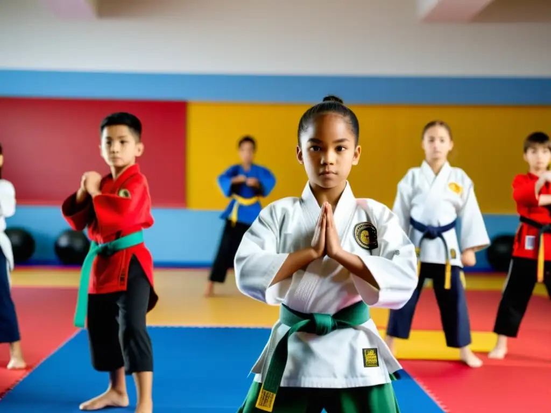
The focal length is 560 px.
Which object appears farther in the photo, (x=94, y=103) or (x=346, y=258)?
(x=94, y=103)

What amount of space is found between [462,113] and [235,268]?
273 inches

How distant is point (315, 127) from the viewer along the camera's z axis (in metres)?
1.63

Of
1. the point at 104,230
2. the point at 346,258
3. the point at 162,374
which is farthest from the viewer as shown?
the point at 162,374

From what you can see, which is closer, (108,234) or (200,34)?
(108,234)

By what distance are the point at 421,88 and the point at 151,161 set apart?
390 cm

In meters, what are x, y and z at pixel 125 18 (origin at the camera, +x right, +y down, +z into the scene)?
(-2.05, -2.58, 7.61)

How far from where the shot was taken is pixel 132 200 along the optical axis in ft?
8.40

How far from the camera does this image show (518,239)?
3.79 meters

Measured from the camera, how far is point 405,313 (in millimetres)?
3588

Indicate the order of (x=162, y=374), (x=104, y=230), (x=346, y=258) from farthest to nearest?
(x=162, y=374)
(x=104, y=230)
(x=346, y=258)

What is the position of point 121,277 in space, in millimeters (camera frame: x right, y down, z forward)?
(-706, 327, 2561)

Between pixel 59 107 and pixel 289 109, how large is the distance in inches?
127

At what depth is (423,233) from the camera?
363 centimetres

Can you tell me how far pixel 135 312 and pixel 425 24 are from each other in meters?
6.55

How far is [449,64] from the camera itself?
305 inches

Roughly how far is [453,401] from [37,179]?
6.68 m

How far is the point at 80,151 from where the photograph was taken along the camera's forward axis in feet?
26.0

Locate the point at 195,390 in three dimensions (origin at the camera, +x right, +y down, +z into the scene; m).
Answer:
(-0.43, 0.99, 3.00)

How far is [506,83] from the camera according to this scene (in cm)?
770

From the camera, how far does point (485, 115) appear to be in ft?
25.7

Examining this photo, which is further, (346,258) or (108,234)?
(108,234)

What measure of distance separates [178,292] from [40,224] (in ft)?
9.91
